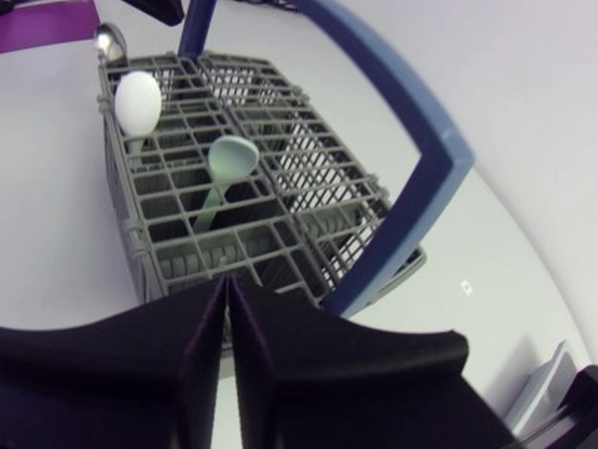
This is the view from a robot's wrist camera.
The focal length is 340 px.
Ranking the white spoon at pixel 136,99 and the surface at 442,14 by depth, the farther comes out as the surface at 442,14.
Seen from the camera, the surface at 46,84 lies at a depth of 31cm.
The surface at 67,50 lies at roughly 37cm from the camera.
From the lens, the surface at 291,99 is about 23cm away.
